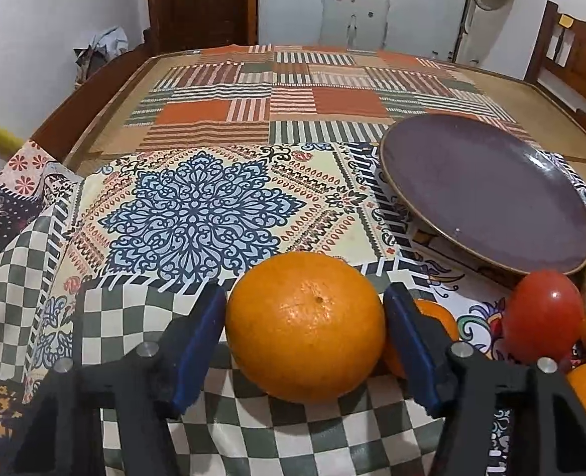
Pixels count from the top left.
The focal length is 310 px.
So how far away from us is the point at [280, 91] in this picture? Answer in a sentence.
The point at [280, 91] appears at a camera distance of 750 millimetres.
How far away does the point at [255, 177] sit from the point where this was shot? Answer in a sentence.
The point at [255, 177] appears at a camera distance of 228 millimetres.
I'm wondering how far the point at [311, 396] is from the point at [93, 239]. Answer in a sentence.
The distance from the point at [93, 239] to the point at [311, 396] is 174 millimetres.
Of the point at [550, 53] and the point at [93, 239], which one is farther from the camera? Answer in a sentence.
Given the point at [93, 239] and the point at [550, 53], the farther one from the lens is the point at [550, 53].
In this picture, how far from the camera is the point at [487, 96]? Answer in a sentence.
Along the camera's viewing axis, the point at [487, 96] is 883 millimetres out.
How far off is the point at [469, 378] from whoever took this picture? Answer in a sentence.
In camera coordinates, the point at [469, 378] has a depth of 62 millimetres.
